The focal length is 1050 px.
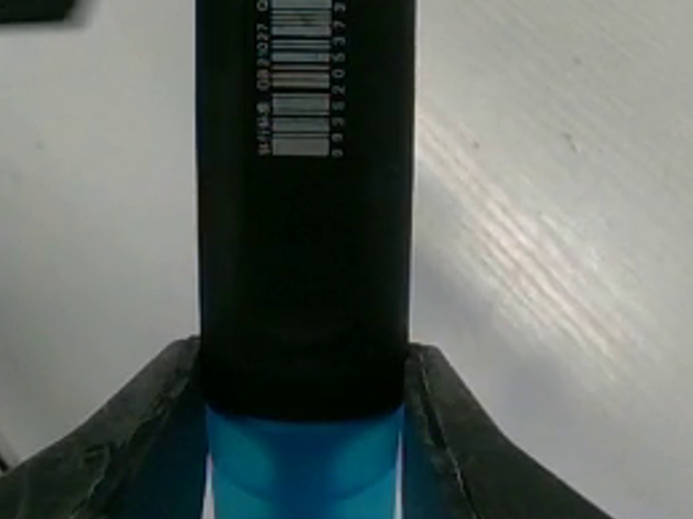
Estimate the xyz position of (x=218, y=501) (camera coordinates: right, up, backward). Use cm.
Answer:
(-1.1, -2.1, -9.3)

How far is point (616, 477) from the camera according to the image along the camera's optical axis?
0.361 m

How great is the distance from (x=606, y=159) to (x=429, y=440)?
0.294 metres

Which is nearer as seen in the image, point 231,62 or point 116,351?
point 231,62

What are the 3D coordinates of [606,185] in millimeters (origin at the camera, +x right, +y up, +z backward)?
(94, 27, -380)

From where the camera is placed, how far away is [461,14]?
0.405 meters

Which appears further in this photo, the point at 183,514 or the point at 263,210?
the point at 263,210

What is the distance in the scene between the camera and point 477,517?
3.39 inches

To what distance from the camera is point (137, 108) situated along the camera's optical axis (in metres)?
0.432

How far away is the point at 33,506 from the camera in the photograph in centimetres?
8.9

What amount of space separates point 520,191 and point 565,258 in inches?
1.18

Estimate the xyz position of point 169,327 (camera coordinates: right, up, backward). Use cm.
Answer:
(-6.9, -2.6, -41.1)

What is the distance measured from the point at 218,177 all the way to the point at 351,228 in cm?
1.7

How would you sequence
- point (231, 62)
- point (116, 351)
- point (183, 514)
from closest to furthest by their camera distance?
point (183, 514), point (231, 62), point (116, 351)

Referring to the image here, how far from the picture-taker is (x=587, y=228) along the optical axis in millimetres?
379

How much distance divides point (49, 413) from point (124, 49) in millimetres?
152

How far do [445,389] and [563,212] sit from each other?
27.2cm

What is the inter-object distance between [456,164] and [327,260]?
10.85 inches

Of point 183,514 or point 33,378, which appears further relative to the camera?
point 33,378

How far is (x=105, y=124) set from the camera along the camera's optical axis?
0.434 meters

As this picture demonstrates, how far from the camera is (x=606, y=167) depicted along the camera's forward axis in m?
0.381

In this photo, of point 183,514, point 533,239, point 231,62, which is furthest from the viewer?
point 533,239

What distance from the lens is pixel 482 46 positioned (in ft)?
1.314
